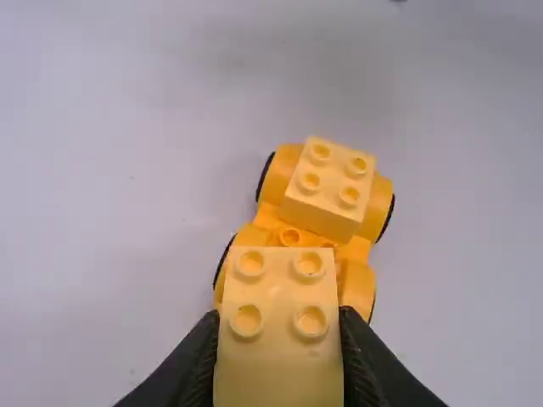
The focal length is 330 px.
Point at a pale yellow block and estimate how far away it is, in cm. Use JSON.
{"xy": [280, 343], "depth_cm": 8.3}
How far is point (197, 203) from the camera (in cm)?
16.8
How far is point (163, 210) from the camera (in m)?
0.163
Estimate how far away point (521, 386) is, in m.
0.140
